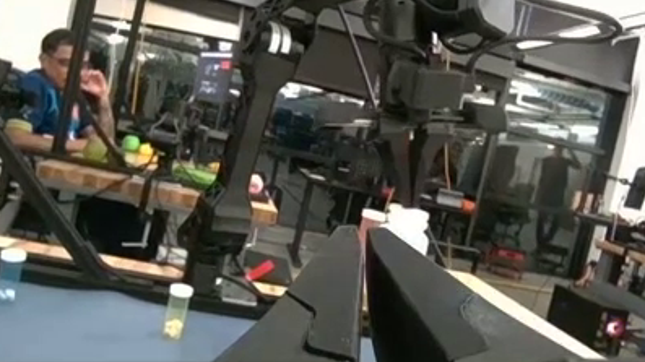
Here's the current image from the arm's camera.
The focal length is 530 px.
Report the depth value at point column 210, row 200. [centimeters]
74.8 centimetres
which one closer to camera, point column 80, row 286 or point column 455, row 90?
Point column 455, row 90
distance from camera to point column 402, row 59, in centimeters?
50.6 centimetres
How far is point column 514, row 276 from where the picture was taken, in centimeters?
483.9 centimetres
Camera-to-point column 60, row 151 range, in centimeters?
190.3 centimetres
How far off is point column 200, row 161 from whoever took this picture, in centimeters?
200.1 centimetres
